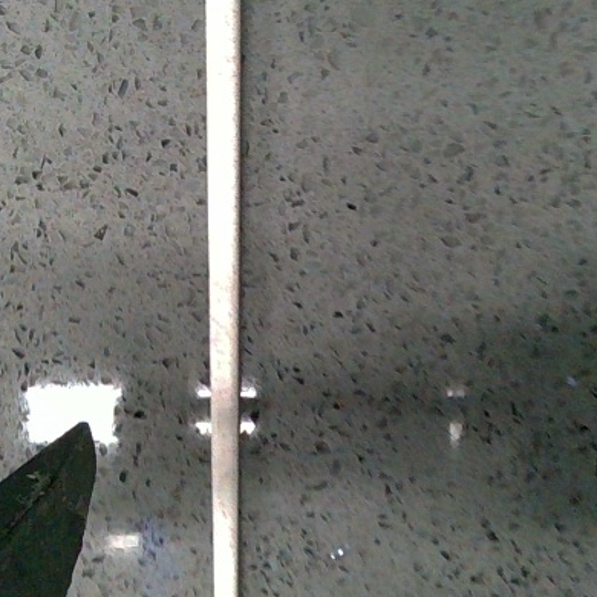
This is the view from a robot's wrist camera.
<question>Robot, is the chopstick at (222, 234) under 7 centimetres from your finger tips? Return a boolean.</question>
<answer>True</answer>
